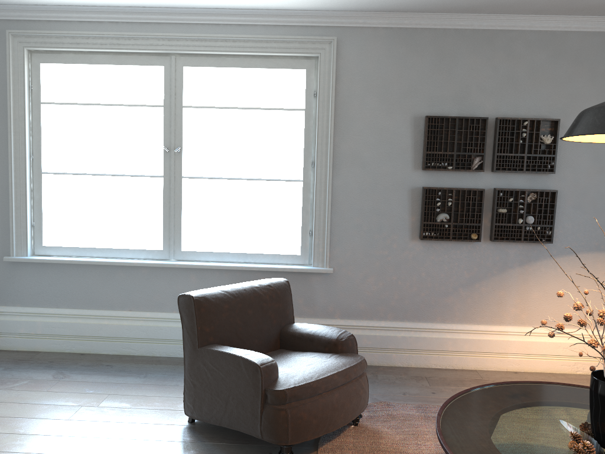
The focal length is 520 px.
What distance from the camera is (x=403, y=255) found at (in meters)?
4.16

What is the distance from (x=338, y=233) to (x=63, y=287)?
7.51ft

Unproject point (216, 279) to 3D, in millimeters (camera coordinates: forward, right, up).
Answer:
(4236, -695, -450)

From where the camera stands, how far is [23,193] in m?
4.22

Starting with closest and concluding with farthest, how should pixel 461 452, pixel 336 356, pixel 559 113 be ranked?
pixel 461 452, pixel 336 356, pixel 559 113

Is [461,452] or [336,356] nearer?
[461,452]

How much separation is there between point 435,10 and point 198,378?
9.99 feet

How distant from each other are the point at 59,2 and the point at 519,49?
3.49m

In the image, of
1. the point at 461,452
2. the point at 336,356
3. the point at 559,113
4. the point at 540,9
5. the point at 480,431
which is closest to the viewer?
the point at 461,452

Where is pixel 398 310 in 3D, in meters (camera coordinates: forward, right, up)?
(4.20, 0.77, -0.69)

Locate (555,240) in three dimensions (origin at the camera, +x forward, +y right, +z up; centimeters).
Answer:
(411, 198, -13)

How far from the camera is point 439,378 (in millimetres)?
3980

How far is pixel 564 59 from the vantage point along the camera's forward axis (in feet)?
13.1

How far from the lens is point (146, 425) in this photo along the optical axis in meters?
3.09

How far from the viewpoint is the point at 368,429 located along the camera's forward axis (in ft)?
10.1

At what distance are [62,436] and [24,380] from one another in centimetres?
97

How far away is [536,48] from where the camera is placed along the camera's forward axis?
3.99 metres

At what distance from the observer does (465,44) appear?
4003 mm

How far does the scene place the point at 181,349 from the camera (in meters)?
4.25

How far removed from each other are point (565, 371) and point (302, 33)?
132 inches

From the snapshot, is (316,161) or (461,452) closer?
(461,452)

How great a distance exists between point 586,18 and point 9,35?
4.40 meters
